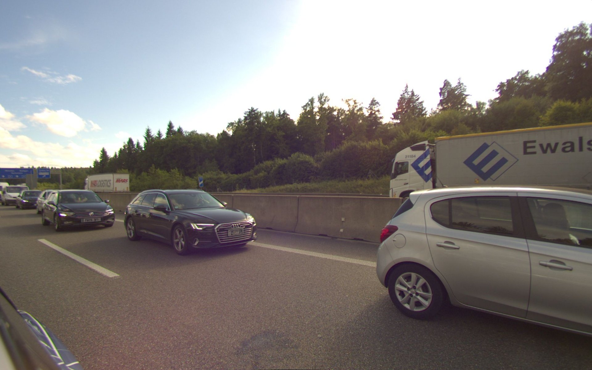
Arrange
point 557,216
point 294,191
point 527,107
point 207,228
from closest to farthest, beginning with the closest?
point 557,216 < point 207,228 < point 294,191 < point 527,107

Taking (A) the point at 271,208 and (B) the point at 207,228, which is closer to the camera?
(B) the point at 207,228

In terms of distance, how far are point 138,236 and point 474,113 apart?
5802 cm

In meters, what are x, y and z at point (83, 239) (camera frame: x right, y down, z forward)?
(-6.34, 1.66, 9.39)

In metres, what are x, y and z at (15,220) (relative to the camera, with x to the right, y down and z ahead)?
(-14.18, 1.84, 15.83)

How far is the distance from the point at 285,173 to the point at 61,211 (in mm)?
40764

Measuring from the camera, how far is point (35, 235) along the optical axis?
404 inches

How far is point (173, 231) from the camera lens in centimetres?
700

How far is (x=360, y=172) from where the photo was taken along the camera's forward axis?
134ft

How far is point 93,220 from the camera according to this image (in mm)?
11134

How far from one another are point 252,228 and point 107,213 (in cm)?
768

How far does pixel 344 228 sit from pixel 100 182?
5889 centimetres

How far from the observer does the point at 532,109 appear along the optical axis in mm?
45075

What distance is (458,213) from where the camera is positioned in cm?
326

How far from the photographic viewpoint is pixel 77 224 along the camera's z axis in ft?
35.5

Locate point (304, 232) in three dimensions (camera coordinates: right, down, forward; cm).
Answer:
(41, 147, 968)

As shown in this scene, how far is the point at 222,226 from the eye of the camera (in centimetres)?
663

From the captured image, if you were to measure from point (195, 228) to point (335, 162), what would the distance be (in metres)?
37.7

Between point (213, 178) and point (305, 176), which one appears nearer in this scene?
point (305, 176)

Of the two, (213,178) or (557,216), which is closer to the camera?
(557,216)

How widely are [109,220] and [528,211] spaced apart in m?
12.7

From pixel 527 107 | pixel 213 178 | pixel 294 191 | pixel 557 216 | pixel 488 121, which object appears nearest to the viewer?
pixel 557 216

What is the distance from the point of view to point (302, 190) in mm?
37660
